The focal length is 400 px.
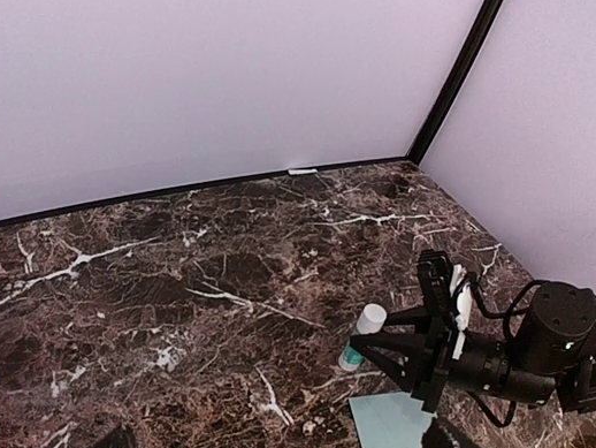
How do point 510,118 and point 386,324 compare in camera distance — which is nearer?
point 386,324

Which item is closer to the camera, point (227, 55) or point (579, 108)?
point (227, 55)

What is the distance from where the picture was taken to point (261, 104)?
0.592 m

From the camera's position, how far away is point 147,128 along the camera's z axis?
0.496 meters

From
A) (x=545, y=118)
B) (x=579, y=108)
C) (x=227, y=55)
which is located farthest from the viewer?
(x=545, y=118)

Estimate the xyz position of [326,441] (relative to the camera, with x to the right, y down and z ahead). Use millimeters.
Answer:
(31, 215, 352)

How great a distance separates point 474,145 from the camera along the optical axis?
861mm

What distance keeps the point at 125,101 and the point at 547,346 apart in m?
0.518

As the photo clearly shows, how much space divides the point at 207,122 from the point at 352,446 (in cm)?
46.1

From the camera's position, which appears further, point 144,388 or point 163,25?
point 163,25

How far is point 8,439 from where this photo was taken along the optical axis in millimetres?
242

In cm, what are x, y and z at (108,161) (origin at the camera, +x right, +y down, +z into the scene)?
(-25.6, -8.6, 49.1)

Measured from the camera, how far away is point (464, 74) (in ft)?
2.716

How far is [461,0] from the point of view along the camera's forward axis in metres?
0.688

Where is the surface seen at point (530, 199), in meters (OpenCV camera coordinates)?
(0.516, -0.056, 0.772)

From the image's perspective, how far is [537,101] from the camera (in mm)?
713

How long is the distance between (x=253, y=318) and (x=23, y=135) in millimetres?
355

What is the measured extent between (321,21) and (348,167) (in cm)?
31.1

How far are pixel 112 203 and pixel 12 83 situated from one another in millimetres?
217

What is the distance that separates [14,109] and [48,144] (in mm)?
69

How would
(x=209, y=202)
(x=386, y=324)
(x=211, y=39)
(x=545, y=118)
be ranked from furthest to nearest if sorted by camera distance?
1. (x=545, y=118)
2. (x=209, y=202)
3. (x=211, y=39)
4. (x=386, y=324)

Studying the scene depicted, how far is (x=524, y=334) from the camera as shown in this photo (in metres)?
0.281

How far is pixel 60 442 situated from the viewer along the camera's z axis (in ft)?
0.862
